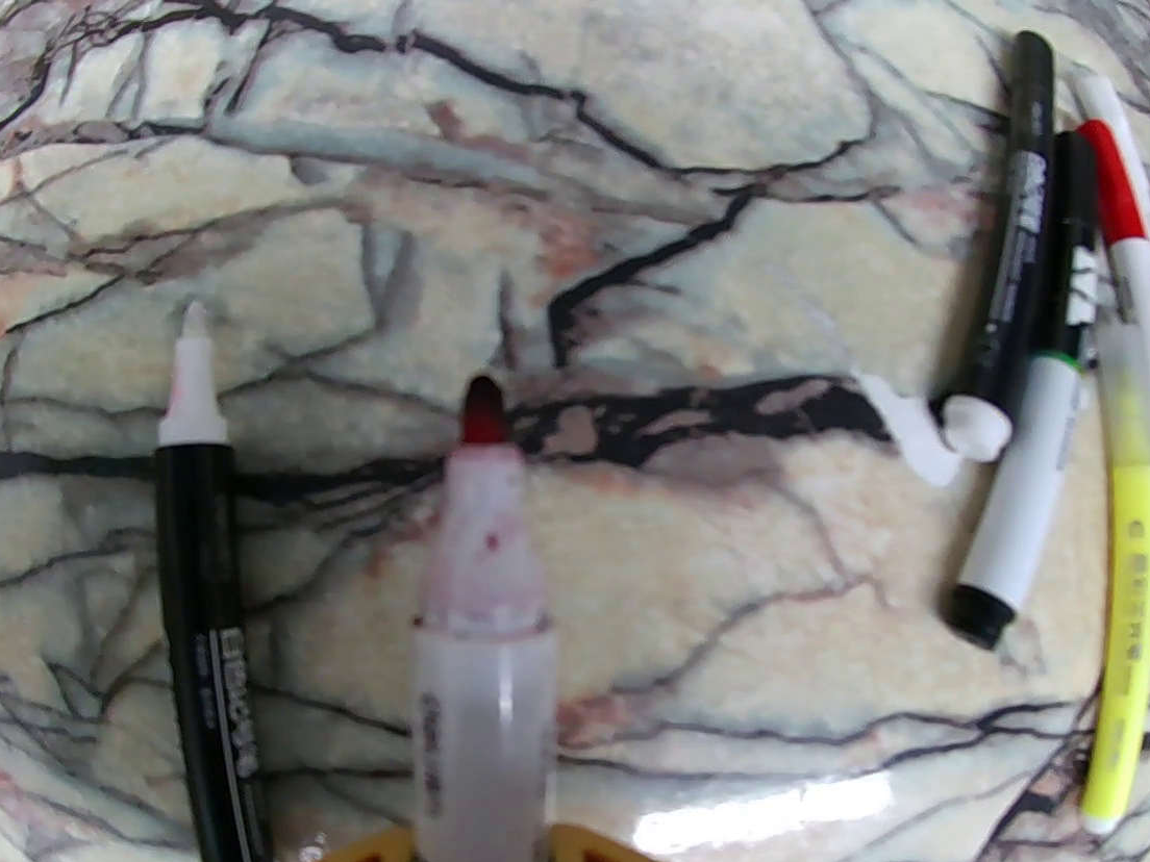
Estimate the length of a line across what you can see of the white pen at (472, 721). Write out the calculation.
Real span: about 1.4 cm
Edge pixels: (413, 721), (554, 721)
Span in pixels = 554 - 413 = 141 px
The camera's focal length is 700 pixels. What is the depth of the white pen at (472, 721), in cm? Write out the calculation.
Distance = focal length * real span / span in pixels = 700 * 1.4 / 141 = 7.0 cm
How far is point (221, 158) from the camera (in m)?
0.121
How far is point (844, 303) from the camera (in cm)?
11.9
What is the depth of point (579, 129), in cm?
12.0
